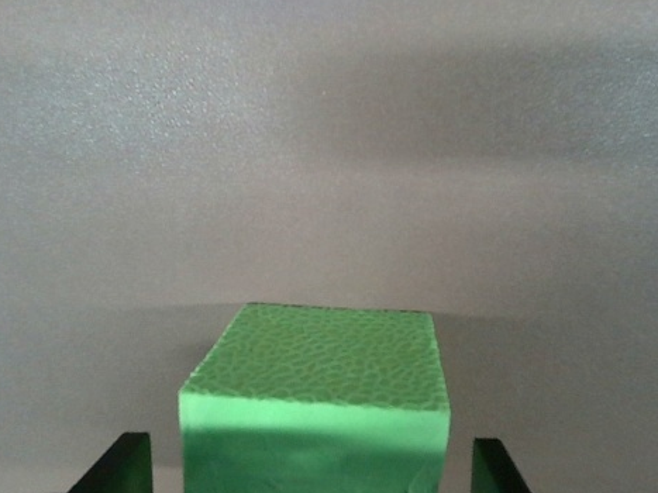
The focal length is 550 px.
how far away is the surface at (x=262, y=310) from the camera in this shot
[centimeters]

17.4 centimeters.

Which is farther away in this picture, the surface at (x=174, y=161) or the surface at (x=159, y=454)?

The surface at (x=159, y=454).

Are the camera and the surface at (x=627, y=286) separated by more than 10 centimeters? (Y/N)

Y.

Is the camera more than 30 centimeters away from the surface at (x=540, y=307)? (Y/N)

N.

